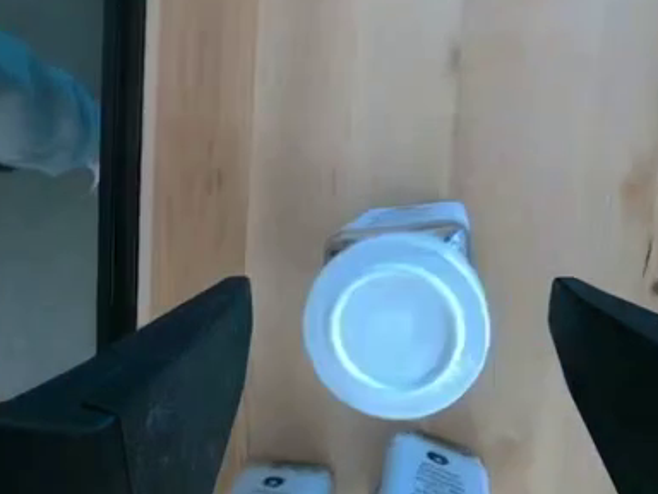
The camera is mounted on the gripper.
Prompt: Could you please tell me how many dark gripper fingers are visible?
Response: Two dark gripper fingers are visible.

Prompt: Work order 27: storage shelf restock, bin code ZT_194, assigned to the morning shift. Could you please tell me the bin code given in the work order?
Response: The bin code is ZT_194.

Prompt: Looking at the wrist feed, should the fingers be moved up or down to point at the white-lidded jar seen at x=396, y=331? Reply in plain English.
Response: In the camera picture, the jaws need to travel toward the white-lidded jar seen at x=396, y=331 by going down.

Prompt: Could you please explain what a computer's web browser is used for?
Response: A web browser is used to find and view pages on the internet.

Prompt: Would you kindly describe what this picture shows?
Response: The picture looks down on a wooden surface with a round white object in the middle, white packages at the bottom edge and part of a dark gripper on either side.

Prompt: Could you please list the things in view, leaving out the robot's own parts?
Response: There is a round white lid-like object, a pale item behind it, two white packages with black markings, a wooden surface and something blue and white at the upper left.

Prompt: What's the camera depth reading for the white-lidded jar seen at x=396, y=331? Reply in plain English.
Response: Relative to the camera, the white-lidded jar seen at x=396, y=331 sits at a depth of 12.9 centimeters.

